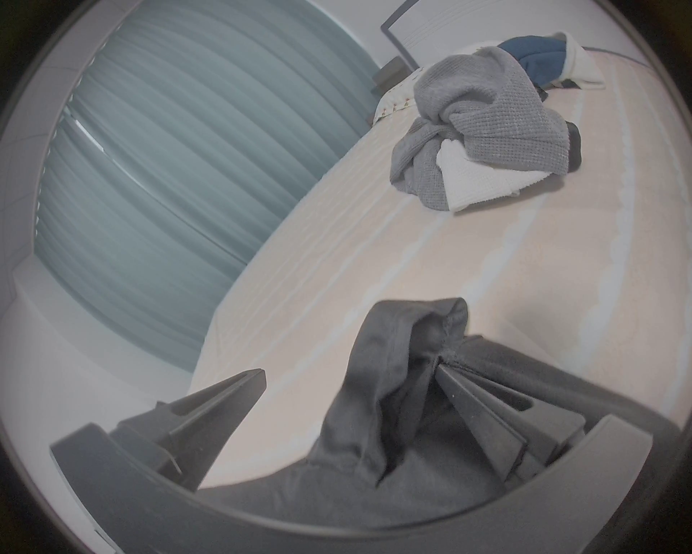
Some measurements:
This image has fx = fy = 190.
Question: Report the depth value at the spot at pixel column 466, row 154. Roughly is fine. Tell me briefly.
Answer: Roughly 125 millimetres from the viewpoint.

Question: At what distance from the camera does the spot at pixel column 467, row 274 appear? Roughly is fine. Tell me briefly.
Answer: Around 123 millimetres.

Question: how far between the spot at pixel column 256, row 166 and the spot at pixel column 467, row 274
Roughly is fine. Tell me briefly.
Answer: I get 1296 millimetres.

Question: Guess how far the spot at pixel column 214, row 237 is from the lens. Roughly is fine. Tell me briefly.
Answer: Its depth is about 1122 millimetres.

